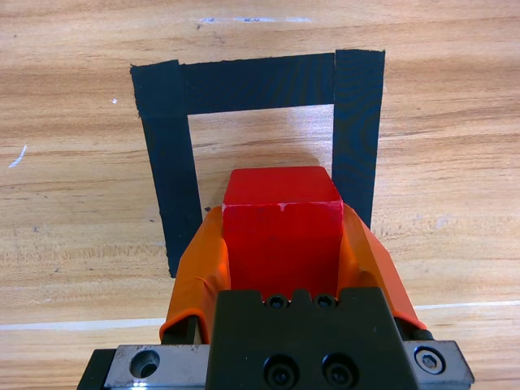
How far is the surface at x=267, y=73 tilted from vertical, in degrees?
90
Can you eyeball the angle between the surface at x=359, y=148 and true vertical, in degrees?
90
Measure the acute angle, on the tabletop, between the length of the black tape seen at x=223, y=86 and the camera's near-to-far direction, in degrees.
86
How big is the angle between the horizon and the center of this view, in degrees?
68
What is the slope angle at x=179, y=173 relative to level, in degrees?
0
